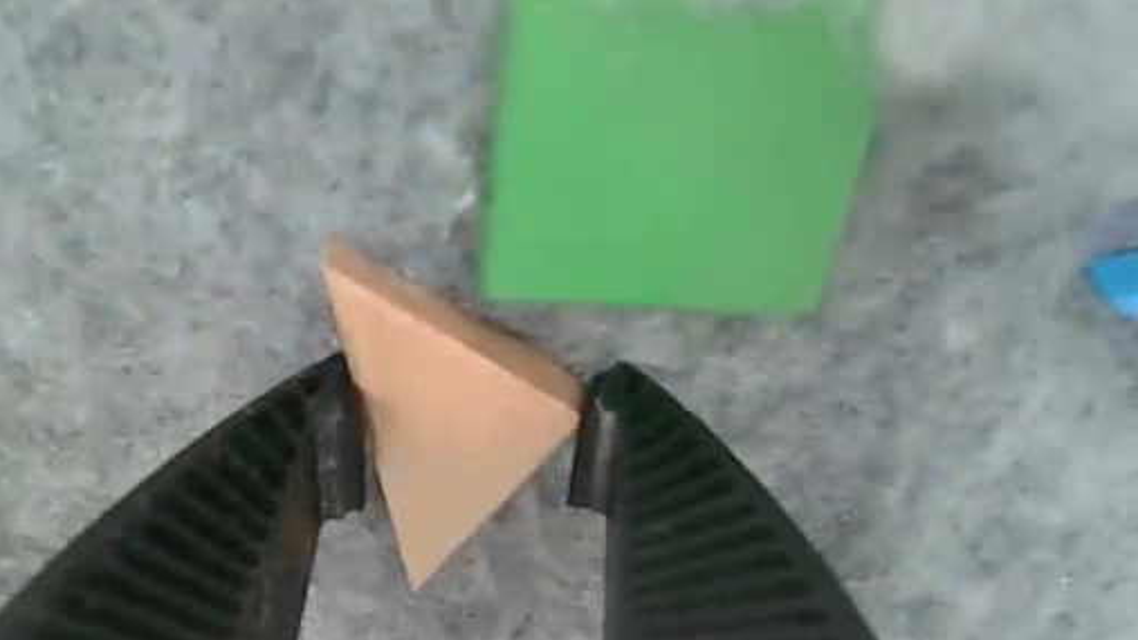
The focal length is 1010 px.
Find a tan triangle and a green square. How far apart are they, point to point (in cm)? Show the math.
Tan triangle: pixel (467, 405), depth ≈ 11.1 cm
Green square: pixel (683, 131), depth ≈ 9.7 cm
Offset across the image ≈ 3.5 cm
Depth offset = 11.1 − 9.7 = 1.4 cm
Straight-line distance = √(offset across the image² + depth offset²) = √(3.5² + 1.4²) = 3.8 cm
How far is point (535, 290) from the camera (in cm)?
10.3
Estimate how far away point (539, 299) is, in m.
0.104
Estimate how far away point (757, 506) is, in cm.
9.8
